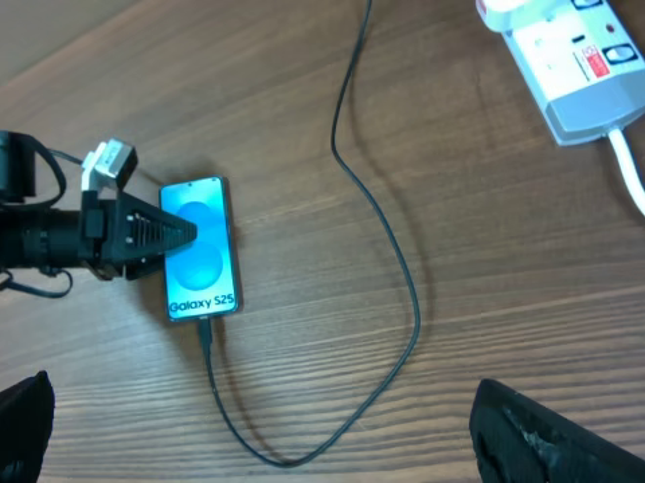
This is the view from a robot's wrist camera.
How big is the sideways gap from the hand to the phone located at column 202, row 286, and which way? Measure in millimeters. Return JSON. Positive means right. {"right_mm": -60}
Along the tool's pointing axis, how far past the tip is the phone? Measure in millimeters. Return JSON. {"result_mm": 294}
